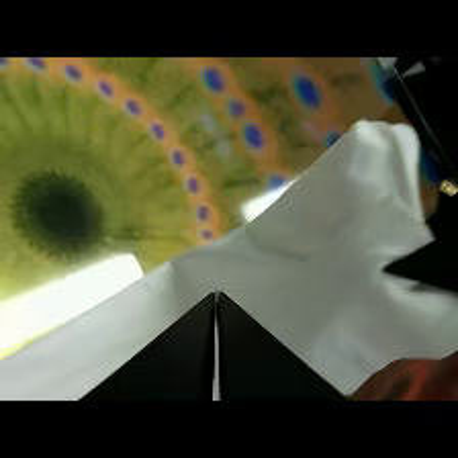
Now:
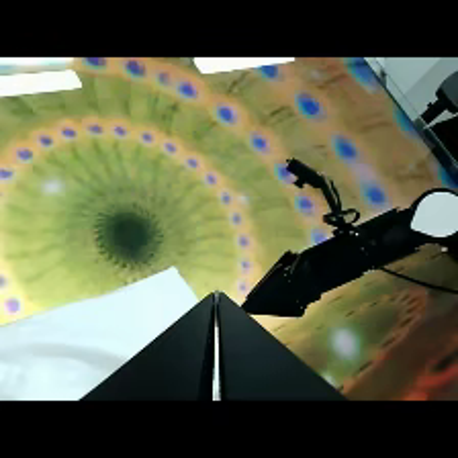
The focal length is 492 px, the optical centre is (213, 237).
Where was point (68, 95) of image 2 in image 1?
out of view
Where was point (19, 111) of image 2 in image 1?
out of view
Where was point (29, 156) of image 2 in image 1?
out of view
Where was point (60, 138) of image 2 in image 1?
out of view
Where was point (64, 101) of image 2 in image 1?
out of view
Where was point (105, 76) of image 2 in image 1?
out of view
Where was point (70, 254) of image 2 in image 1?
out of view
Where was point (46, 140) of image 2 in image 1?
out of view
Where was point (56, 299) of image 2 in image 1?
out of view
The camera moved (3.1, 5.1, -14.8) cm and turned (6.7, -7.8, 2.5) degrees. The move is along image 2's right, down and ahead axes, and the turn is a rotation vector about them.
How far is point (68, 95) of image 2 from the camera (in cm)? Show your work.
Match in image 1: out of view, so can't triangulate
Depth by eye ~ 74.2 cm
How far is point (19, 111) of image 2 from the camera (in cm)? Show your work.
Match in image 1: out of view, so can't triangulate
Depth by eye ~ 69.1 cm
